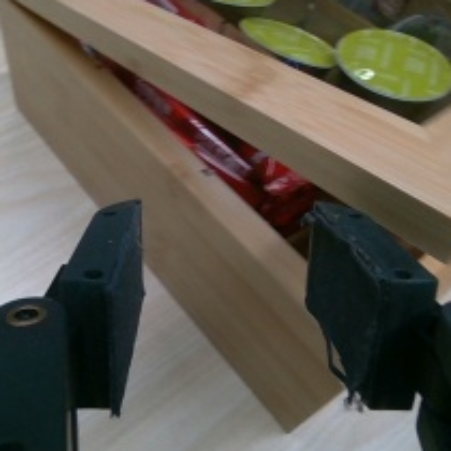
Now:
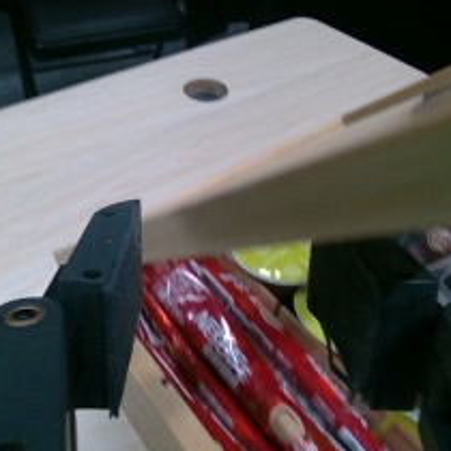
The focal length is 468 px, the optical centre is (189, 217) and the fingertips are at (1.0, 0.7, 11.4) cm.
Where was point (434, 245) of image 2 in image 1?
[386, 8]
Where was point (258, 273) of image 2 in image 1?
out of view
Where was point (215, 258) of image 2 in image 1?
out of view
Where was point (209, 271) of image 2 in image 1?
out of view
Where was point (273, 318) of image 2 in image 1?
[219, 33]
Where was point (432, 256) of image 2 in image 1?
[383, 20]
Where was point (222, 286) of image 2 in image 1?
out of view
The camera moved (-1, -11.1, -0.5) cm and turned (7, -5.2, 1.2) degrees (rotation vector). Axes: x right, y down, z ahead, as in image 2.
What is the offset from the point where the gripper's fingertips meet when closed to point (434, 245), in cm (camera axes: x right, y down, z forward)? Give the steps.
In image 1: (386, 8)
Lens distortion: small
Corrected for the turn = (386, 8) rotated by (-7, 5.2, -1.2) degrees = (424, 62)
Parallax in y = 62 − 245 = -183 px
Pixels from centre = 62 − 217 = -155 px
Depth = (focal length × move down − pixels from centre × move ahead) ÷ parallax = (468 × (-11.1) − (-155) × (-0.5)) ÷ (-183) = (-5194.8 − 77.5) ÷ (-183) = -5272.3 ÷ (-183) = 28.8 cm
Right of the camera = (x − centre x) × depth ÷ focal length = (434 − 189) × 28.8 ÷ 468 = 15.1 cm
Down from the camera = (y − centre y) × depth ÷ focal length = (245 − 217) × 28.8 ÷ 468 = 1.7 cm
From the fingertips = (right, down, depth) − fingertips = (15.1, 1.7, 28.8) − (1.0, 0.7, 11.4) = (14.1, 1.0, 17.4) cm
Between the fingers? no
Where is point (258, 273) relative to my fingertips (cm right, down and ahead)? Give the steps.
In image 1: out of view, so can't triangulate
Estimated depth ≈ 24.5 cm
Right of the camera = (x − centre x) × depth ÷ focal length = (258 − 189) × 24.5 ÷ 468 = 3.6 cm
Down from the camera = (y − centre y) × depth ÷ focal length = (273 − 217) × 24.5 ÷ 468 = 2.9 cm
From the fingertips = (right, down, depth) − fingertips = (3.6, 2.9, 24.5) − (1.0, 0.7, 11.4) = (2.6, 2.2, 13.1) cm
Between the fingers? no
